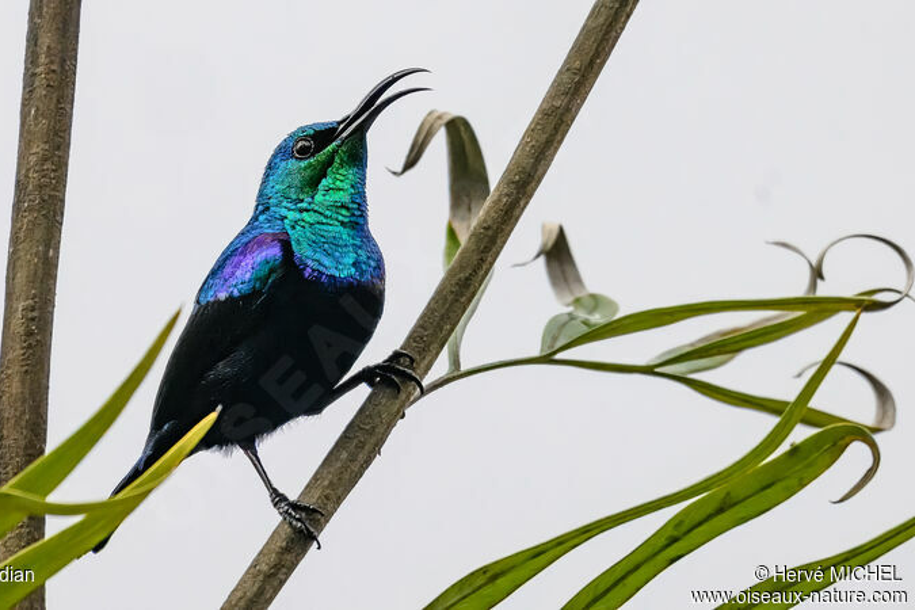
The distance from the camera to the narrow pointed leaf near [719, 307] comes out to 0.42m.
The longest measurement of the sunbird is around 0.14m.
